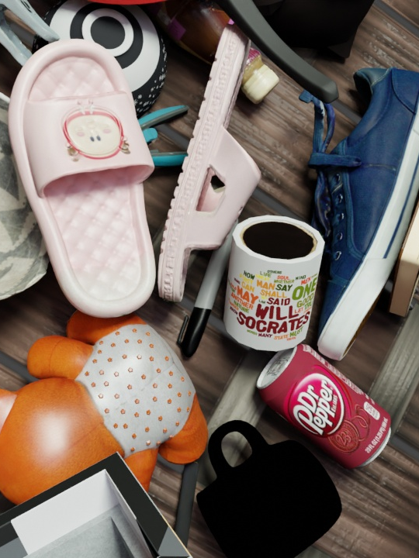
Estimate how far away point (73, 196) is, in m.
0.526
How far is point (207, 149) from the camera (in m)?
0.570
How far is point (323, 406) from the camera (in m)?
0.597
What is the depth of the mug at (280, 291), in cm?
61.5
